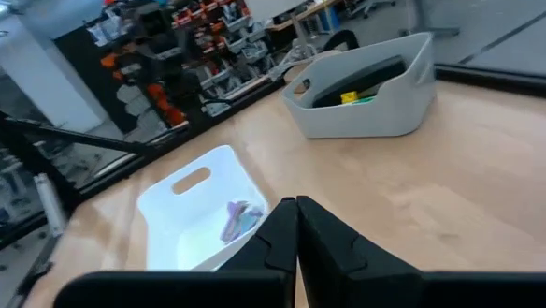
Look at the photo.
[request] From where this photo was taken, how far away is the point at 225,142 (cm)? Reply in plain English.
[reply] The camera is separated from the point at 225,142 by 63 cm.
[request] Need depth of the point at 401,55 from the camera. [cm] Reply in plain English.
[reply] The z-distance from the camera to the point at 401,55 is 44 cm.
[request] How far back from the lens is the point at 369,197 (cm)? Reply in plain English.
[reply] In this image, the depth of the point at 369,197 is roughly 33 cm.
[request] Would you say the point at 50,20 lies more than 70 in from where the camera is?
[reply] yes
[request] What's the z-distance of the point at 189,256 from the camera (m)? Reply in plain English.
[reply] The point at 189,256 is at a depth of 0.37 m.
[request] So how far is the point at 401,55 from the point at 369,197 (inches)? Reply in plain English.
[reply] Between the point at 401,55 and the point at 369,197, the distance is 9 in.
